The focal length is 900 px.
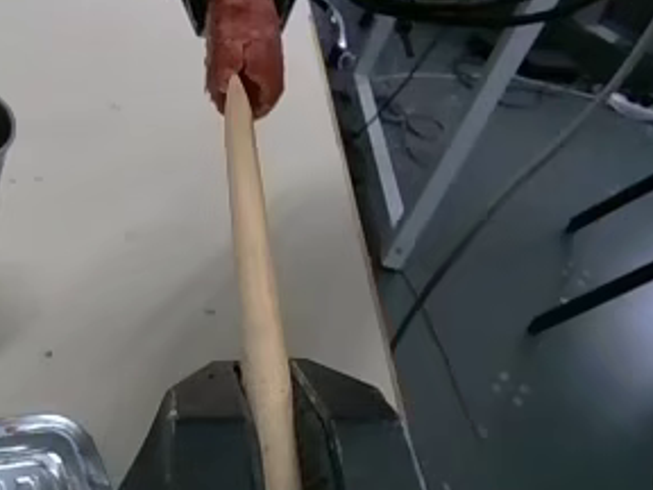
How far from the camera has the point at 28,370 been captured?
13.00 inches

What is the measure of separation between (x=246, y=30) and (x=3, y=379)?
0.208 metres

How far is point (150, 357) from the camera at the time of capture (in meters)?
0.357

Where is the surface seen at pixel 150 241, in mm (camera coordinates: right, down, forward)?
(-84, -2, 417)

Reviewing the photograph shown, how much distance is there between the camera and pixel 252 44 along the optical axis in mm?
169

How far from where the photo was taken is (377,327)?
0.423m

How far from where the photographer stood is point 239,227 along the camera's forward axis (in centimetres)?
11.6

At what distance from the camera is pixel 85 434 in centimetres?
30.6

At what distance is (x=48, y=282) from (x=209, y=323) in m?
0.072

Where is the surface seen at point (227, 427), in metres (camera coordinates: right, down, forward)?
(-0.008, 0.016, 0.074)

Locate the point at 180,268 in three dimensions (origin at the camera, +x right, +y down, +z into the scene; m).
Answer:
(-0.068, 0.011, 0.408)

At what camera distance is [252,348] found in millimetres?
94

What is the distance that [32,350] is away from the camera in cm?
33.9

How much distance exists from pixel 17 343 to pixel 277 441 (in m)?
0.286

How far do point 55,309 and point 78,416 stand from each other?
0.059 meters

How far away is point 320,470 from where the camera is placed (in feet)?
0.241
